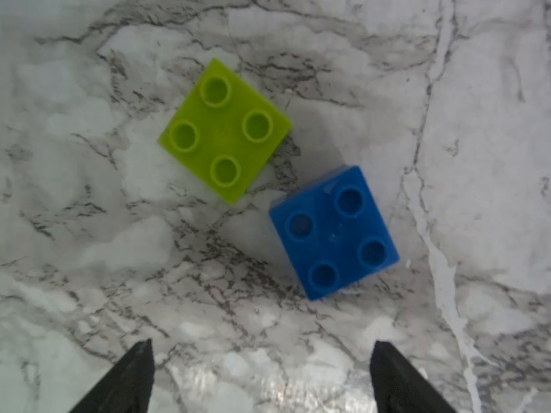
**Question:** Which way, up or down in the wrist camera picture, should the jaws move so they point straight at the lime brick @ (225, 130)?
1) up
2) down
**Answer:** 1

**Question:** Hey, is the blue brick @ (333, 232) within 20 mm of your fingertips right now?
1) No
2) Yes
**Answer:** 1

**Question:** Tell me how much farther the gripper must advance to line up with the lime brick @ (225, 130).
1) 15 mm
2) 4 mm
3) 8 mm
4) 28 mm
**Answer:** 4

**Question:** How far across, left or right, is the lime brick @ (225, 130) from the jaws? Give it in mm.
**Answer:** left 10 mm

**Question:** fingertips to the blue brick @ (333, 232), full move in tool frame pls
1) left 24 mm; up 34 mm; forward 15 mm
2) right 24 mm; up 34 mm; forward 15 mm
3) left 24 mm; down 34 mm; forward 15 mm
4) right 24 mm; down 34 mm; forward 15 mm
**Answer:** 2

